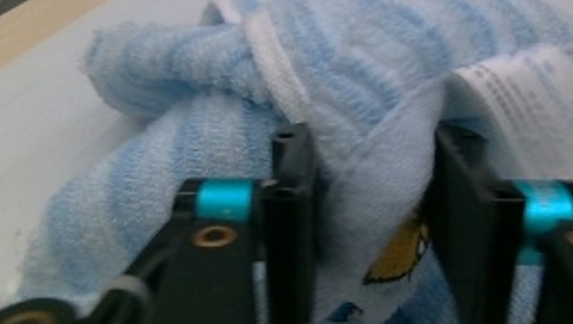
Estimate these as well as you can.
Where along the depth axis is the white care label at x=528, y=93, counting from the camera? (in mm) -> 87 millimeters.
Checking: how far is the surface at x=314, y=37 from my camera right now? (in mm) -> It's about 111 millimeters away.
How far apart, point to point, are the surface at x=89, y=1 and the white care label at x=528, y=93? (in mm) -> Looks like 261 millimeters.
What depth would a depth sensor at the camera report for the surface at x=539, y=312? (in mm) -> Somewhere near 70 millimeters.
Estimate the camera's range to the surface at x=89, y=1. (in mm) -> Depth: 277 millimeters.
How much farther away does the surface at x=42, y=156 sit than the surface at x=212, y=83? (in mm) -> Depth difference is 76 millimeters.
